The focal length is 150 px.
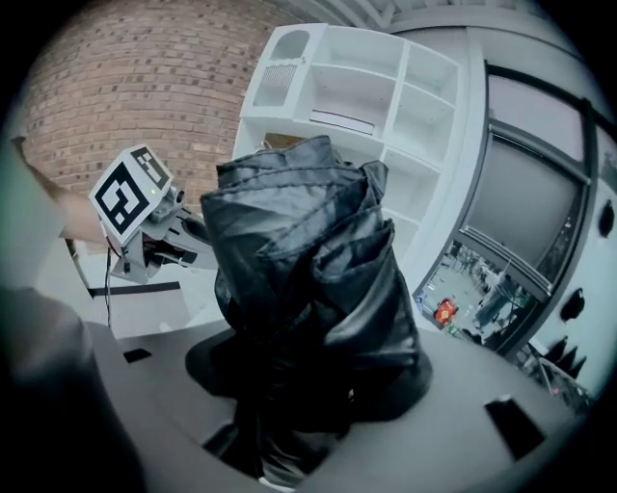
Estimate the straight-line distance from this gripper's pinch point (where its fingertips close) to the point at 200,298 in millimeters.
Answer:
688

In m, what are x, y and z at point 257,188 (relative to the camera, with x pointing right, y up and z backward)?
(-0.025, 0.027, -0.065)

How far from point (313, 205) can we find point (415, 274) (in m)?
0.91

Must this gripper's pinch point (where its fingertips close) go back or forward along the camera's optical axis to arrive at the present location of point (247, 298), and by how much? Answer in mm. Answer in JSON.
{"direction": "back", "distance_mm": 38}

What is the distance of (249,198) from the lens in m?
0.06

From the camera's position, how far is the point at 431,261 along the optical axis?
2.209ft

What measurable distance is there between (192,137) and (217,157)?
0.21 m

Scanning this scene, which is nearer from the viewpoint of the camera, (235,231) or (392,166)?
(235,231)

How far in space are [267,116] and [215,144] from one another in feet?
1.50

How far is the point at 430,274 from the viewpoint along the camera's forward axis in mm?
916

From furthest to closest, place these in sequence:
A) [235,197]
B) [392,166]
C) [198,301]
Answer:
1. [392,166]
2. [198,301]
3. [235,197]

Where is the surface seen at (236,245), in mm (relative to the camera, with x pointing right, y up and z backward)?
(-34, 0, -64)

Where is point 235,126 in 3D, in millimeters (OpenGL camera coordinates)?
(-482, 771, -731)

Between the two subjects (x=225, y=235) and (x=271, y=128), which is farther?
(x=271, y=128)

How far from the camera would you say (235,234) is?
0.208 feet

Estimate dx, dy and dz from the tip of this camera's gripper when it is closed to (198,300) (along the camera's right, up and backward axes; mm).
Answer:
(-522, -212, -460)

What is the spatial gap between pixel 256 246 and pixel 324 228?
3.3 cm

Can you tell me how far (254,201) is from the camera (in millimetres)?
64

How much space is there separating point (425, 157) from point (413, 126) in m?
0.33

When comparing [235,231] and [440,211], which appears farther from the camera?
[440,211]

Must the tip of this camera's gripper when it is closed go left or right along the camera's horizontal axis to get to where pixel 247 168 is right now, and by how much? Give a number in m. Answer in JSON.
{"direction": "left", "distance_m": 0.025}

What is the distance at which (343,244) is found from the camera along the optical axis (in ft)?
0.23

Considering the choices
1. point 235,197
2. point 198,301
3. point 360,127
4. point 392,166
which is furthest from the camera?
point 392,166

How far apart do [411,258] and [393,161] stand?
0.48 m

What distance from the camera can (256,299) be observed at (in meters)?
0.07

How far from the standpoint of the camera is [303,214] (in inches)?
2.71

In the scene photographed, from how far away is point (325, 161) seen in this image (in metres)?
0.08
